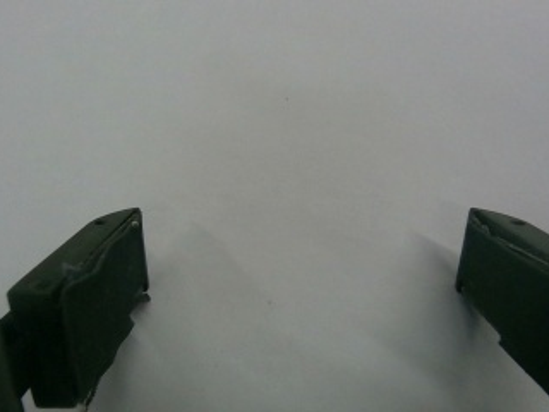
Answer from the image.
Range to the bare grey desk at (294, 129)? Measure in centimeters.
It's roughly 12.6 centimeters from the lens.

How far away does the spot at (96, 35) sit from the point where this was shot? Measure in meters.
0.148 meters from the camera.

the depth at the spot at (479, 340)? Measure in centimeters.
Somewhere near 9.6 centimeters.

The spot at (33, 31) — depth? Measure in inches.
Its depth is about 5.9 inches.

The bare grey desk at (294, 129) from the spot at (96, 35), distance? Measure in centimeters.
Just about 9.2 centimeters.

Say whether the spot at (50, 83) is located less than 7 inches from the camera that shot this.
yes

